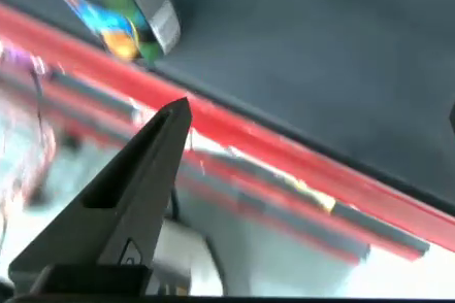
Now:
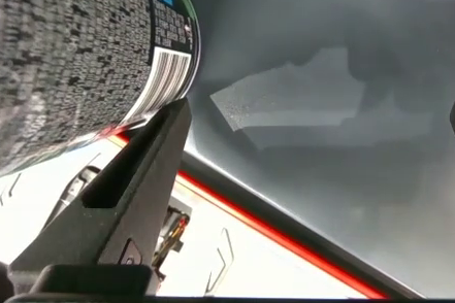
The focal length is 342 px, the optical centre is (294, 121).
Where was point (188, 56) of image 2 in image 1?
[163, 13]
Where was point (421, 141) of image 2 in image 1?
[291, 51]
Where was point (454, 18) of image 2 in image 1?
out of view
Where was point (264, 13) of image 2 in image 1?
[202, 2]
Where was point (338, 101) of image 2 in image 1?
[244, 36]
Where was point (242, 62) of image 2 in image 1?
[193, 23]
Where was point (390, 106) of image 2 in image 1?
[272, 36]
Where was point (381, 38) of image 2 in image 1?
[262, 7]
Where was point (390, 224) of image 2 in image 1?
[281, 93]
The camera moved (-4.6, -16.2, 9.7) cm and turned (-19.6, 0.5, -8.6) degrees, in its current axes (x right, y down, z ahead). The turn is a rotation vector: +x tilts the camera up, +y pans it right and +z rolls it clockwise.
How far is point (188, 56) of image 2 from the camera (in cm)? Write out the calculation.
In image 1: (163, 13)
Lens distortion: small
Corrected for the turn = (163, 13) rotated by (19.6, -0.5, 8.6) degrees = (163, -163)
Shift in y = -163 − 56 = -219 px
Pixels from centre = -163 − 121 = -284 px
Depth = (focal length × move down − pixels from centre × move ahead) ÷ shift = (342 × (-16.2) − (-284) × 9.7) ÷ (-219) = (-5540.4 − (-2754.8)) ÷ (-219) = -2785.6 ÷ (-219) = 12.7 cm
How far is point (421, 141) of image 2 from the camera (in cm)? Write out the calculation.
In image 1: (291, 51)
Lens distortion: small
Corrected for the turn = (291, 51) rotated by (19.6, -0.5, 8.6) degrees = (309, -85)
Shift in y = -85 − 141 = -226 px
Pixels from centre = -85 − 121 = -206 px
Depth = (focal length × move down − pixels from centre × move ahead) ÷ shift = (342 × (-16.2) − (-206) × 9.7) ÷ (-226) = (-5540.4 − (-1998.2)) ÷ (-226) = -3542.2 ÷ (-226) = 15.7 cm
